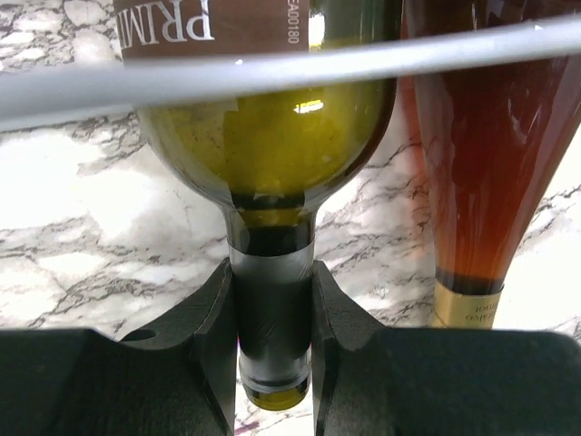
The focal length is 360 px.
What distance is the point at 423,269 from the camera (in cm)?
19.9

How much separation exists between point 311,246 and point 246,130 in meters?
0.050

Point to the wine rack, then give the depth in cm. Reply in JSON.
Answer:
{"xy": [182, 76], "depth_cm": 7.6}

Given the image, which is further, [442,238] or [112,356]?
[442,238]

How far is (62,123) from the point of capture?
0.131 meters

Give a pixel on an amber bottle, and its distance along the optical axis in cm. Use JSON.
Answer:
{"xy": [472, 182], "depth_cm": 13.4}

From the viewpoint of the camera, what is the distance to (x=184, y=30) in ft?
0.243

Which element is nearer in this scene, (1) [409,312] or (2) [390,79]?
(2) [390,79]

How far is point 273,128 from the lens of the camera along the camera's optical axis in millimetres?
83

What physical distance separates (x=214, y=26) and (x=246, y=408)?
188 millimetres

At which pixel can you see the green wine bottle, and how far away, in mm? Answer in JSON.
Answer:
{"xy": [273, 146], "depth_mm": 85}

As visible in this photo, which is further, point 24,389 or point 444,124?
point 444,124

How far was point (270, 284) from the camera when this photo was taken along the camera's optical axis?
0.371 feet

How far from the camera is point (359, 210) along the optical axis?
177 mm

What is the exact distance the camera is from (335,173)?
0.095 metres

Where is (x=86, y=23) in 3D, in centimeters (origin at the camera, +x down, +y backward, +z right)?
(-7.0, -12.4, -7.3)

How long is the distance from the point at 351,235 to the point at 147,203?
0.097m

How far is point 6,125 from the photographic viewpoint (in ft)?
0.401

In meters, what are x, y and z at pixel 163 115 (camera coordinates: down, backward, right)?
(-0.026, -0.085, -0.031)

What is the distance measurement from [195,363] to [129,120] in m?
0.107
